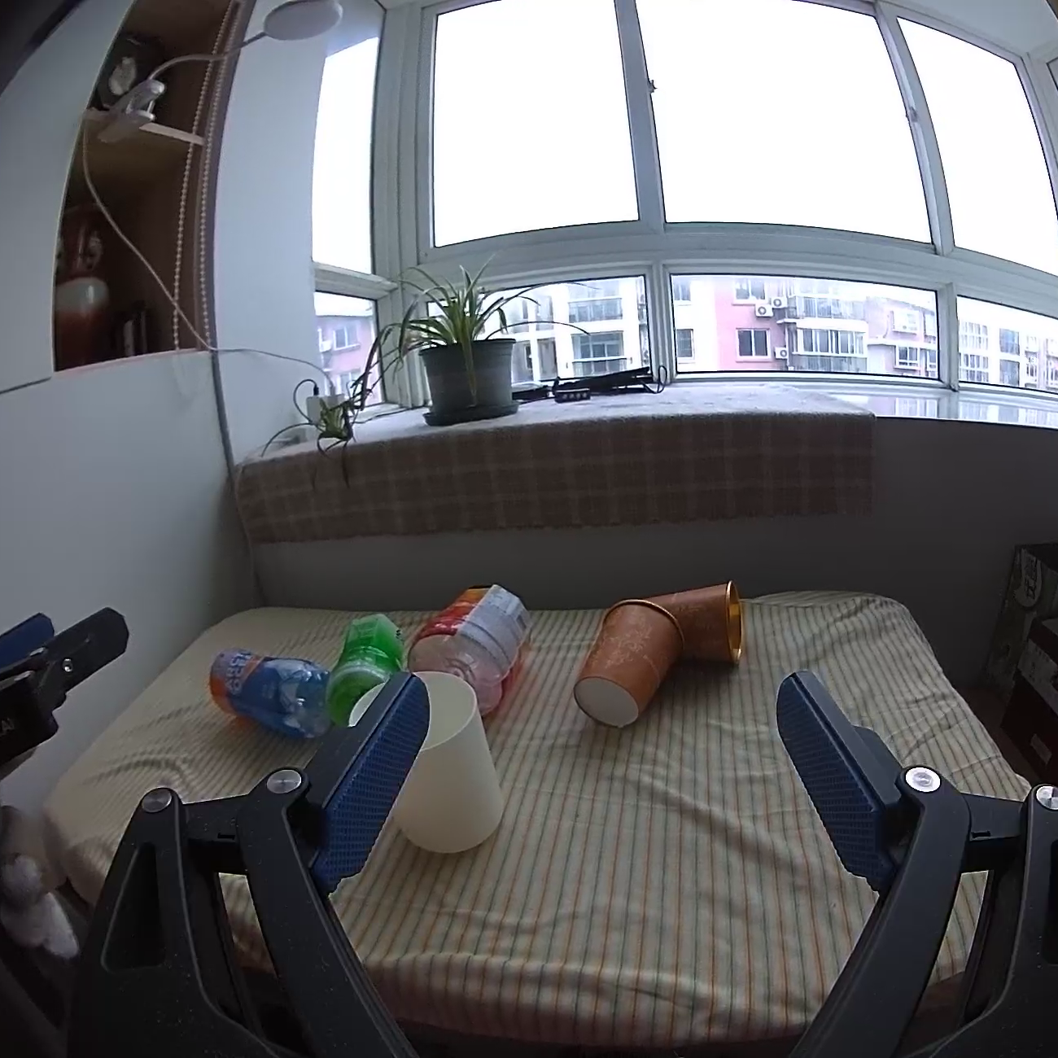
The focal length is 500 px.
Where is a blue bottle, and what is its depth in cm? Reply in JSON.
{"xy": [276, 692], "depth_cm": 31.9}
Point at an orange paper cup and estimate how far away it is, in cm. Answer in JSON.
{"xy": [637, 644], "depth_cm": 36.2}
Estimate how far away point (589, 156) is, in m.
1.07
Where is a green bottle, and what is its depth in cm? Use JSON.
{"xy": [370, 659], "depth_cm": 35.3}
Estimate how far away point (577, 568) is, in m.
0.63
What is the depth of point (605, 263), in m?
1.16
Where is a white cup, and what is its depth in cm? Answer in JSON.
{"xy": [452, 802], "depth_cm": 23.4}
